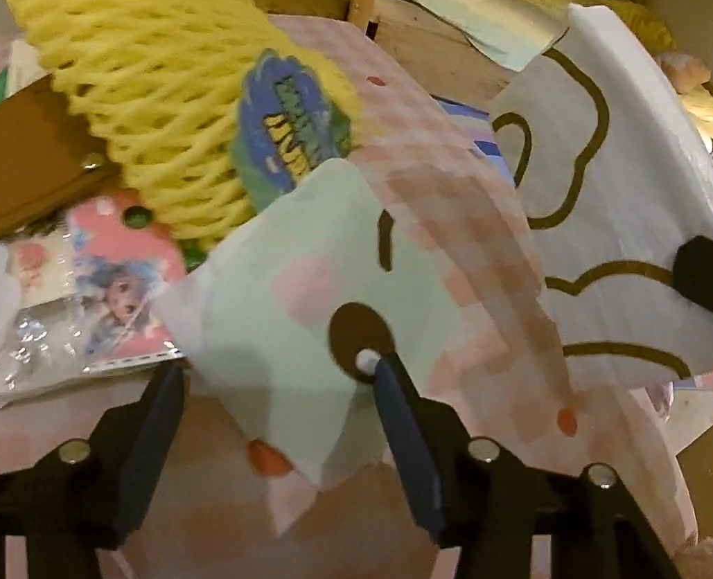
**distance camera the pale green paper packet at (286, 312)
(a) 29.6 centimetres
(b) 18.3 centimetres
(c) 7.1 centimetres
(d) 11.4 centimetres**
(d)

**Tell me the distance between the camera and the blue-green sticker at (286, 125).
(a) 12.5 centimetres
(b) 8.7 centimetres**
(a)

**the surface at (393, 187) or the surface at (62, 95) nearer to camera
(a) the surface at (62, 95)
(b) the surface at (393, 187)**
(a)

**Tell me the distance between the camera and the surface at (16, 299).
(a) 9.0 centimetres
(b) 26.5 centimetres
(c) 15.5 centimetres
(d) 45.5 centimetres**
(a)

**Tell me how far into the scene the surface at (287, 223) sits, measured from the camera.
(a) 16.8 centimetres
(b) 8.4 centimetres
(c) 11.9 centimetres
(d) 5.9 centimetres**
(c)

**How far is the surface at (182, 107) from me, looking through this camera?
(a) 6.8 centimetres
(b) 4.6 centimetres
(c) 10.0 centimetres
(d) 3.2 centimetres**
(c)

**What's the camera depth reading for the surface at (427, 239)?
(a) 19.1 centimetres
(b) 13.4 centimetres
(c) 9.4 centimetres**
(a)

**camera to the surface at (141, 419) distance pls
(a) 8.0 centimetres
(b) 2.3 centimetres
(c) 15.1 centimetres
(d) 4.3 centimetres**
(a)

